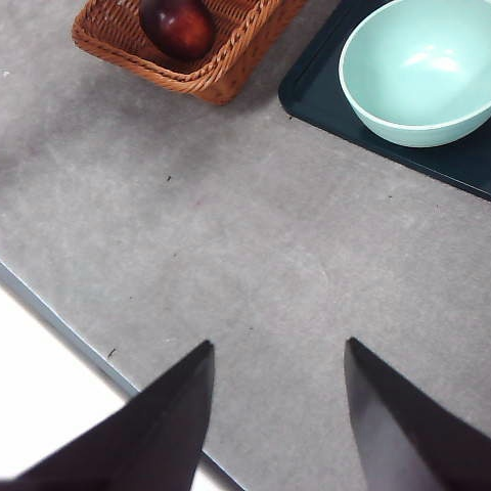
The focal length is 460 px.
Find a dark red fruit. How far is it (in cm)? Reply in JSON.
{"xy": [179, 25], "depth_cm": 41.3}
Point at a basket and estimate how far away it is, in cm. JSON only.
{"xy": [229, 61], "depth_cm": 36.8}
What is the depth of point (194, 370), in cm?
10.2
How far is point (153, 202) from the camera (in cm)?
41.3
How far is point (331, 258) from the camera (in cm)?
34.4
